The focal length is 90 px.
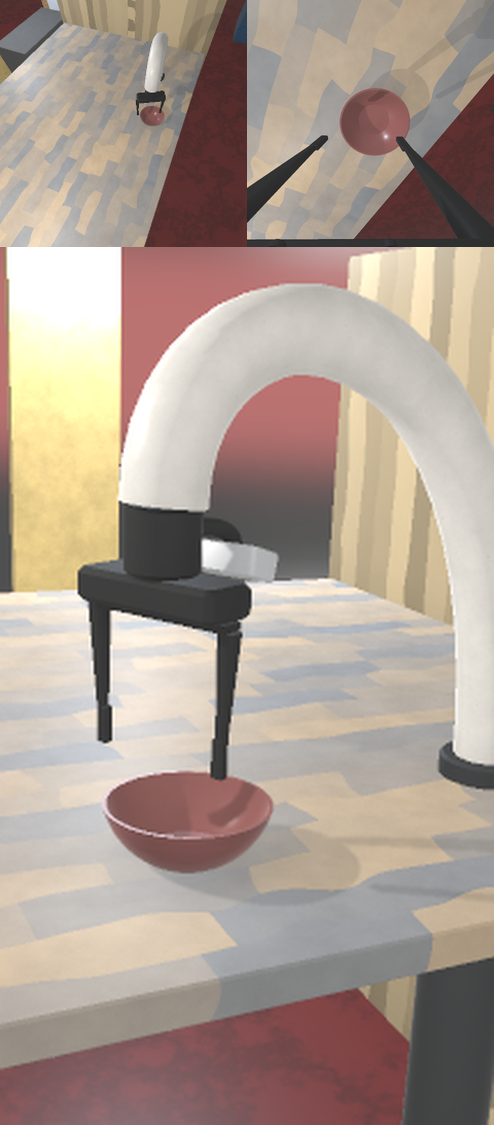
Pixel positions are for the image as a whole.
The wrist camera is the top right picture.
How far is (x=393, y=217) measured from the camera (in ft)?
4.716

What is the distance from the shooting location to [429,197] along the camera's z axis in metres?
1.325

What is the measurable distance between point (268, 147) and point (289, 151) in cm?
5.1

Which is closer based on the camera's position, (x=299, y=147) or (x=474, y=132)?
(x=299, y=147)

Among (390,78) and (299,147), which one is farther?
(299,147)

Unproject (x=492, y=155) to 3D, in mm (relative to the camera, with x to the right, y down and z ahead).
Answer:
(1497, 391, 1135)

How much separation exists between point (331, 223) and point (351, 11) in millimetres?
569

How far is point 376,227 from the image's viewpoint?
150.6 cm

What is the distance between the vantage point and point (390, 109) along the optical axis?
0.196 m

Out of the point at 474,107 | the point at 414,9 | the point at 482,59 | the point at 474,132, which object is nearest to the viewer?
the point at 414,9

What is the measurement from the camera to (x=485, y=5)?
0.160 m

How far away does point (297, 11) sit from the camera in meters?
0.159

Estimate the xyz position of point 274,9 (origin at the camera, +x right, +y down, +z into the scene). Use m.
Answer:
(-0.163, -0.194, 0.158)

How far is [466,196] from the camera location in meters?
1.330

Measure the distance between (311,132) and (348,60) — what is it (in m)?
0.179

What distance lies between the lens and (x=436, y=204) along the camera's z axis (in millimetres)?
1371

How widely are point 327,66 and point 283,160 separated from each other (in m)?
0.260

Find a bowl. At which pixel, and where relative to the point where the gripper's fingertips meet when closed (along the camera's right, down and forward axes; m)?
[374,121], offset (0.022, -0.027, 0.069)
